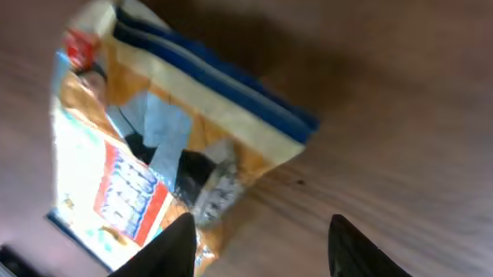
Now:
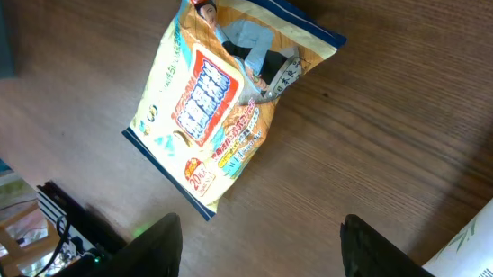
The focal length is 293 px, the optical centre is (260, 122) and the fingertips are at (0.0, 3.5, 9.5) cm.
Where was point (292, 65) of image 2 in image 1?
[225, 178]
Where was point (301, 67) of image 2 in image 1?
[241, 183]
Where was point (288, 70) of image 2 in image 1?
[219, 188]
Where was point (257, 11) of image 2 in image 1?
[166, 75]
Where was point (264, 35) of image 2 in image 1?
[175, 122]
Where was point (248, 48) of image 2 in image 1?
[152, 147]
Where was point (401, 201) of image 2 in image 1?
out of view
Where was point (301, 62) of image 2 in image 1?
[240, 174]
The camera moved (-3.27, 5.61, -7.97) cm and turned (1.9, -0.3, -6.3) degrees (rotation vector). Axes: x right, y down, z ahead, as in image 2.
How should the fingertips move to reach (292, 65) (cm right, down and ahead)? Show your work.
Match in image 1: (225, 178)
Lens distortion: small
Without the rotation = (225, 178) rotated by (-1.9, 0.3, 6.3) degrees = (220, 184)
Parallax in y = 184 - 65 = 119 px
Pixels from centre = 184 - 122 = 62 px
Depth = (focal length × move down - pixels from centre × move ahead) / parallax = (293 × 5.61 - 62 × (-7.97)) / 119 = (1643.73 - (-494.14)) / 119 = 2137.87 / 119 = 18.0 cm
Right of the camera = (x - centre x) × depth / focal length = (292 - 260) × 18.0 / 293 = 2.0 cm
Down from the camera = (y - centre y) × depth / focal length = (65 - 122) × 18.0 / 293 = -3.5 cm
From the fingertips = (right, down, depth) - fingertips = (2.0, -3.5, 18.0) - (0.0, 3.5, 9.5) = (2.0, -7.0, 8.5) cm
Between the fingers? no
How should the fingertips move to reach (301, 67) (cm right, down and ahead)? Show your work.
Match in image 1: (241, 183)
Lens distortion: small
Without the rotation = (241, 183) rotated by (-1.9, 0.3, 6.3) degrees = (235, 191)
Parallax in y = 191 - 67 = 124 px
Pixels from centre = 191 - 122 = 69 px
Depth = (focal length × move down - pixels from centre × move ahead) / parallax = (293 × 5.61 - 69 × (-7.97)) / 124 = (1643.73 - (-549.93)) / 124 = 2193.66 / 124 = 17.7 cm
Right of the camera = (x - centre x) × depth / focal length = (301 - 260) × 17.7 / 293 = 2.5 cm
Down from the camera = (y - centre y) × depth / focal length = (67 - 122) × 17.7 / 293 = -3.3 cm
From the fingertips = (right, down, depth) - fingertips = (2.5, -3.3, 17.7) - (0.0, 3.5, 9.5) = (2.5, -6.8, 8.2) cm
Between the fingers? no
